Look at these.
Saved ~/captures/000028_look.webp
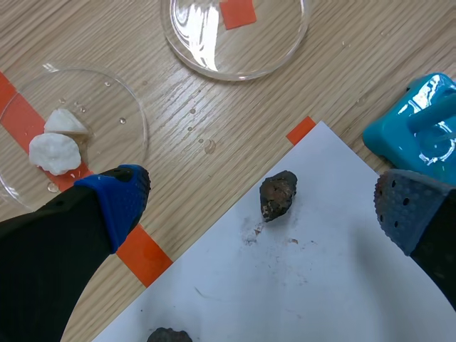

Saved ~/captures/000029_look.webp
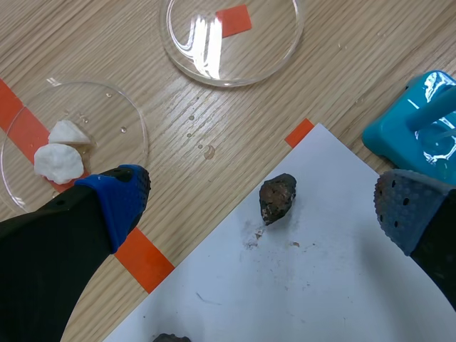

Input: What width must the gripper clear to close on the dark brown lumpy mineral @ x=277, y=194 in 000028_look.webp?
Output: 0.8 inches.
